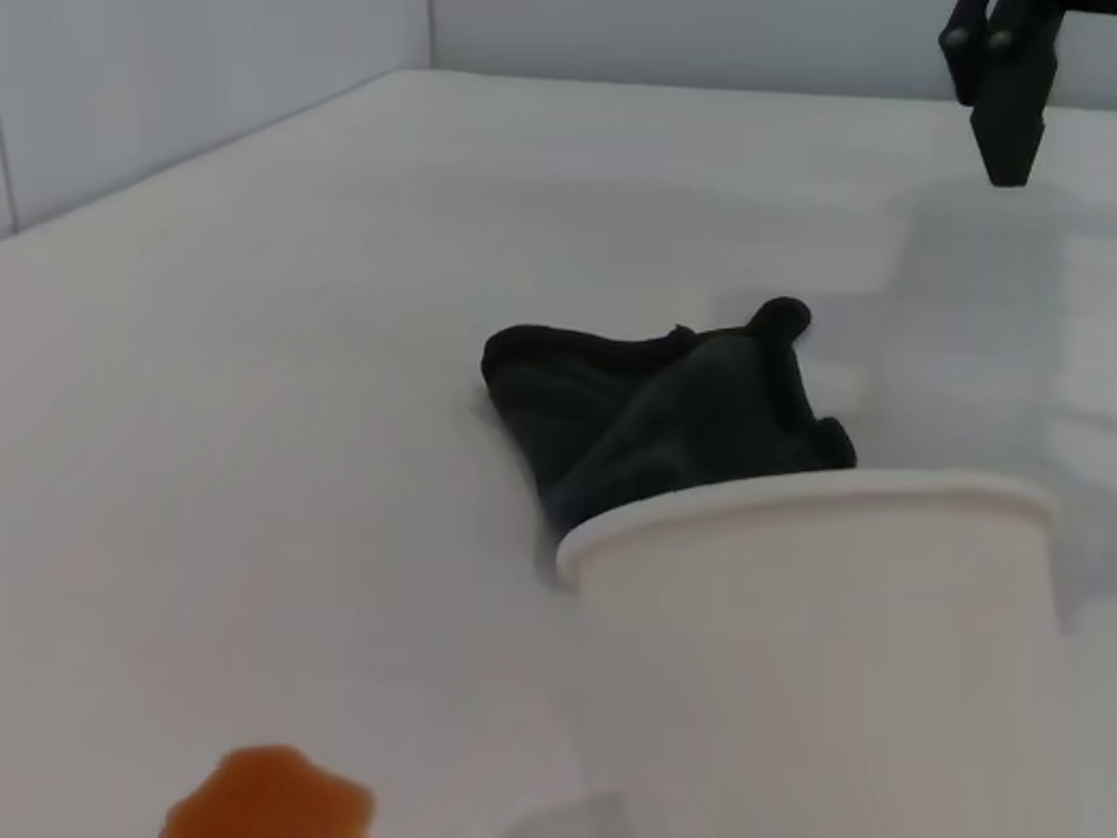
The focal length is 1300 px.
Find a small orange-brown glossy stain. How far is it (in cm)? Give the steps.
Pixel: (265, 794)
Edge pixels: (195, 792), (369, 792)
Span in the image = 369 - 195 = 174 px
Actual span: about 3.4 cm
Distance = focal length * actual span / span in the image = 1300 * 3.4 / 174 = 25.4 cm
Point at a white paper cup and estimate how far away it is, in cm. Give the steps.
Pixel: (828, 645)
Edge pixels: (600, 654), (1058, 654)
Span in the image = 1058 - 600 = 458 px
Actual span: about 10.0 cm
Distance = focal length * actual span / span in the image = 1300 * 10.0 / 458 = 28.4 cm
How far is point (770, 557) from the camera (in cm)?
31.0
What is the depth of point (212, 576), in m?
0.32
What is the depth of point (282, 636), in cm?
29.7
